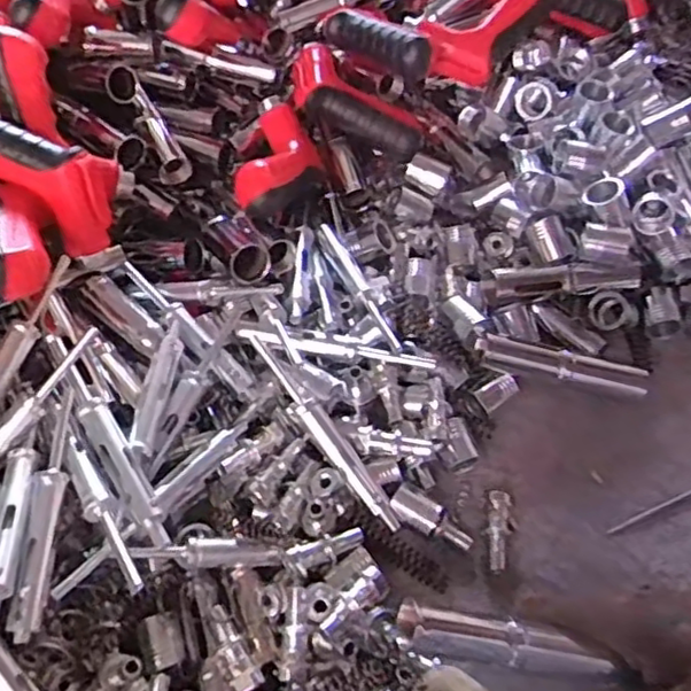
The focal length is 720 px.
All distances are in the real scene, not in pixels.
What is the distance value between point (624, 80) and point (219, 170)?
362 millimetres

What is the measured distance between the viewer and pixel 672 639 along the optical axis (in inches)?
15.36

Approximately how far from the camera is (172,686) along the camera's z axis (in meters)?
0.42

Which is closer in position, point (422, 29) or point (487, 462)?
point (487, 462)

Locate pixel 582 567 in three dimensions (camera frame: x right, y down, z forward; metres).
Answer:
(0.157, 0.147, 0.479)

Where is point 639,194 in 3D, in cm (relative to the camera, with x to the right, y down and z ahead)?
(23.3, -11.9, 57.0)

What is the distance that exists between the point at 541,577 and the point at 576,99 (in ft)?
1.27

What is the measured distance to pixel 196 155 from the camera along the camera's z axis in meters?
0.64

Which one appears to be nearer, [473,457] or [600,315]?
[473,457]

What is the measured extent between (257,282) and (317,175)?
5.65 inches

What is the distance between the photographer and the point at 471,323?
531 mm

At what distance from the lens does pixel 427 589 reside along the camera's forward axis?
476 millimetres

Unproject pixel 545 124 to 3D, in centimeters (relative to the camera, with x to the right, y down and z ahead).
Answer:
(17.5, -19.3, 63.1)

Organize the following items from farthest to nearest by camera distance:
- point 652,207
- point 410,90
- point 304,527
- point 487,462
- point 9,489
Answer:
point 410,90
point 652,207
point 487,462
point 304,527
point 9,489

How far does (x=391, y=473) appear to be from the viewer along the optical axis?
494mm

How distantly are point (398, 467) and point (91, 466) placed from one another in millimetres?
199

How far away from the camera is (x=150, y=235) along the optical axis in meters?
0.60

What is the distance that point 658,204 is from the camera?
0.57m

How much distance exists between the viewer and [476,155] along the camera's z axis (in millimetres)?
610

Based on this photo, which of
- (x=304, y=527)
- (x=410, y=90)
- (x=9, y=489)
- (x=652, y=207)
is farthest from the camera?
(x=410, y=90)

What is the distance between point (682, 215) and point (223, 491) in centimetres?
42.0

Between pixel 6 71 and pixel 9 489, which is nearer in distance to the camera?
pixel 9 489

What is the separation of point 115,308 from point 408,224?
249 mm
